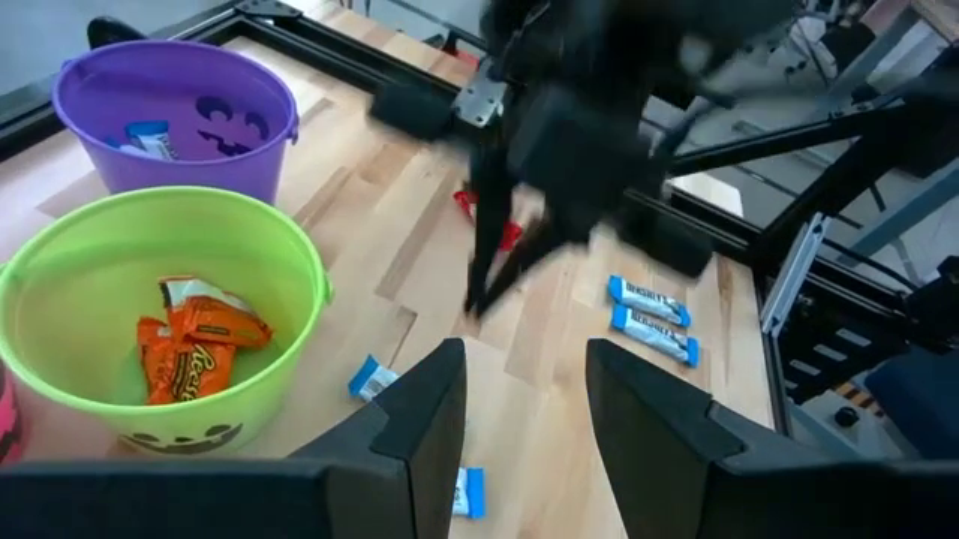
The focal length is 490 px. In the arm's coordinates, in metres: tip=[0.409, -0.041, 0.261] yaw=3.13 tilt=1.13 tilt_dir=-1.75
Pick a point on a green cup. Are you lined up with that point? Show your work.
Green cup: at (147, 234)
Going straight down, the gripper lands: below the image
Error right in the image ≈ -0.171 m
Error up in the image ≈ 0.159 m
Image right, in the arm's axes = (cos(yaw), sin(yaw)) = (cos(3.13), sin(3.13)) = (-1.000, 0.012)
Image up, in the arm's axes = (-sin(yaw), cos(yaw)) = (-0.012, -1.000)
Move = error right × image right + error up × image up = -0.171 × (-1.000, 0.012) + 0.159 × (-0.012, -1.000) = (0.169, -0.161) m
Target = tip + move = (0.409, -0.041) + (0.169, -0.161) = (0.578, -0.202) m
Distance to move = √(0.169² + (-0.161)²) = 0.233 m
Lined up (within 0.02 m)? 0.233 ≥ 0.02, so no
